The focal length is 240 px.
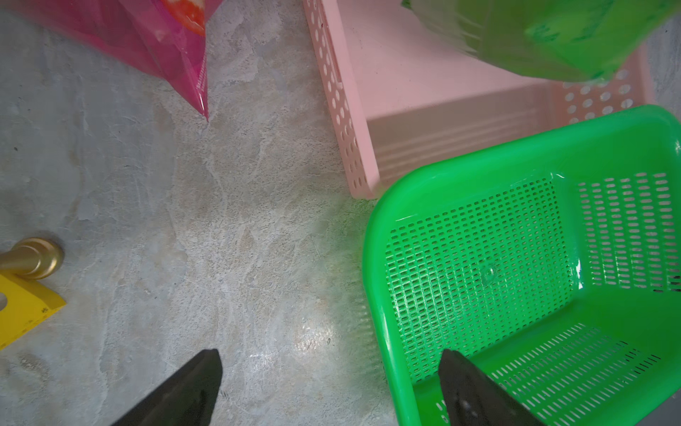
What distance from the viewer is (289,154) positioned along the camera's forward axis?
23.5 centimetres

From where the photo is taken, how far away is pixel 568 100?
0.298 m

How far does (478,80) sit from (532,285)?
25.2cm

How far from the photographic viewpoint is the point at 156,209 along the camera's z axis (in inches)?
8.14

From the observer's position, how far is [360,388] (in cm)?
25.4

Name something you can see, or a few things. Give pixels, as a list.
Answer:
- pink basket (343, 111)

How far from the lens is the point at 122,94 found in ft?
0.657

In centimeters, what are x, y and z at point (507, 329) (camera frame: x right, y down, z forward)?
(21.6, 12.6, 29.3)

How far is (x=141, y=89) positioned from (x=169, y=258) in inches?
5.46

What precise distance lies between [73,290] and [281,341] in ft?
0.572

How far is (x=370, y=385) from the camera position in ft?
0.842

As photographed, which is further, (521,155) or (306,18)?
(306,18)

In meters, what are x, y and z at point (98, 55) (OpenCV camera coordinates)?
(-0.194, -0.128, 0.196)

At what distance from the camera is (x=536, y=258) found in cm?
30.8

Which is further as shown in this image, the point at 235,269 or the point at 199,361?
the point at 235,269

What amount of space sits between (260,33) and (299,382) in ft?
1.054

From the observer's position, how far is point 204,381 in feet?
0.270
